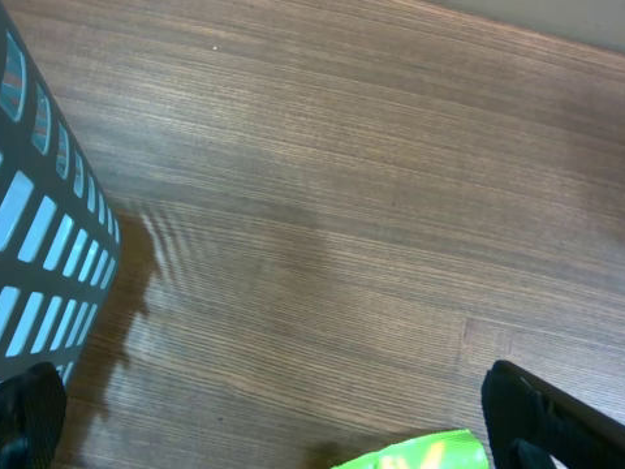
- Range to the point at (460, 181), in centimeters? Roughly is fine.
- I'd estimate 37 cm.
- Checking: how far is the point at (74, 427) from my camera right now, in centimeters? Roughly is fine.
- Depth: 28 cm.
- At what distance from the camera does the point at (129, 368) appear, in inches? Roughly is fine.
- Close to 12 in.
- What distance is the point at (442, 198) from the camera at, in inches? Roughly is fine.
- Maybe 14 in.
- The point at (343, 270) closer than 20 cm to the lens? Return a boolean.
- False
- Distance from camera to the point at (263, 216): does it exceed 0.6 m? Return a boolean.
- False
